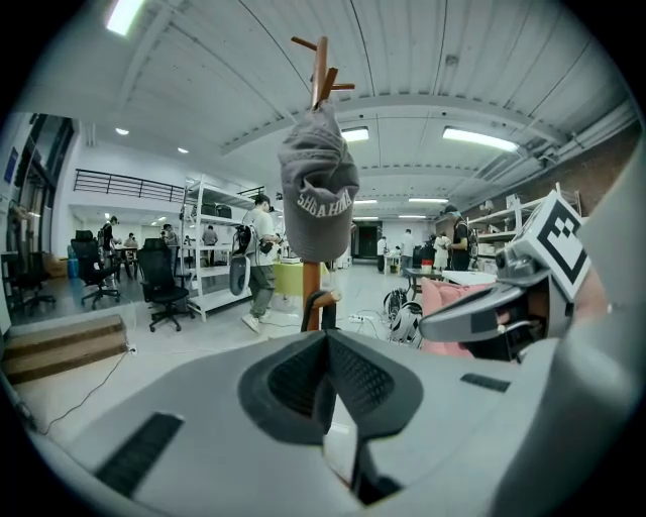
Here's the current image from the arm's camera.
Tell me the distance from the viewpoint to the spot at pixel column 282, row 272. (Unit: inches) 82.3in or so.
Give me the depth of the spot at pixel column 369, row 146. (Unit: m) That's 2.157m.
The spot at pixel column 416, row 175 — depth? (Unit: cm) The camera is 273.9cm from the spot at pixel column 416, row 175.
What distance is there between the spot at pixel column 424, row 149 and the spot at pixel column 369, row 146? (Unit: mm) I get 967mm.
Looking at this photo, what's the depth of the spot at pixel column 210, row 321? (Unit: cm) Its depth is about 158.1cm.
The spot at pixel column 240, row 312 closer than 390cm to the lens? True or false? true
